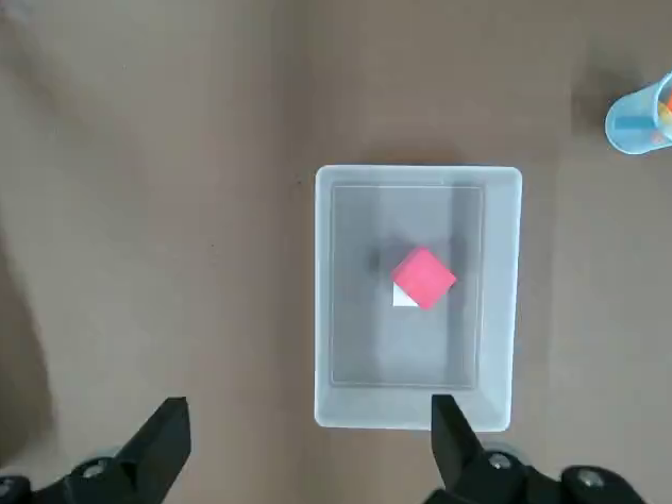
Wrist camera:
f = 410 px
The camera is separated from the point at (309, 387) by 60.7 cm.
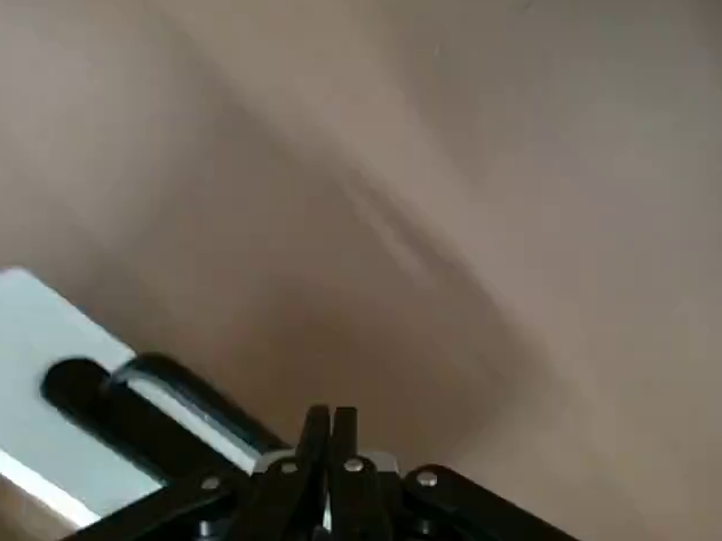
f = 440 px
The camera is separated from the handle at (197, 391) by 17.4 cm.
